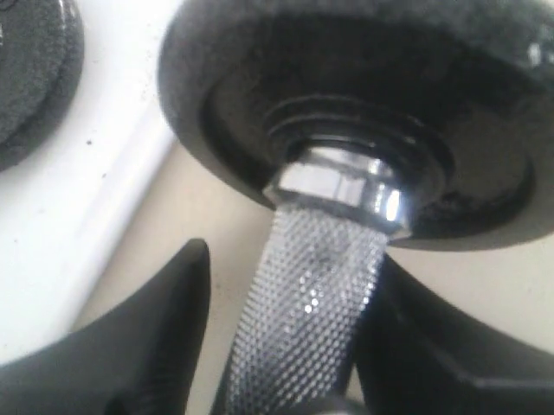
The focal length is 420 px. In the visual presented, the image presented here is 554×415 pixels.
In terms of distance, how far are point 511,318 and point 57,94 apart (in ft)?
0.513

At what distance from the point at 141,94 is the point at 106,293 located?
0.067 meters

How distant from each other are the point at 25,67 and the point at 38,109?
14 mm

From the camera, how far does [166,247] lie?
13.8 cm

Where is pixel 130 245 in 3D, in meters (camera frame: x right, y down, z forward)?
(-0.047, 0.019, 0.138)

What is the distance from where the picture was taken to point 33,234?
13.8cm

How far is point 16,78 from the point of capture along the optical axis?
134 millimetres

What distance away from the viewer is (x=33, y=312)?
13.3cm

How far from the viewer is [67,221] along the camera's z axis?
139 millimetres

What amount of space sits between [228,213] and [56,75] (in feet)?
0.227

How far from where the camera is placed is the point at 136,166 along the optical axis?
141 mm

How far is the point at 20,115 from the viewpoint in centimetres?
13.2

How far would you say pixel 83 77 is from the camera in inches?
5.87

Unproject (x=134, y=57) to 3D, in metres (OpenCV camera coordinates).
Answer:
(-0.049, -0.046, 0.150)

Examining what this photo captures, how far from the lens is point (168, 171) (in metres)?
0.142

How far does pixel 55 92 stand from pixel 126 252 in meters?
0.056

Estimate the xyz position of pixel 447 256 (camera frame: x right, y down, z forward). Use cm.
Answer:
(5.3, 2.1, 13.3)

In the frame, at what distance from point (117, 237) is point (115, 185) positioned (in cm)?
1.7
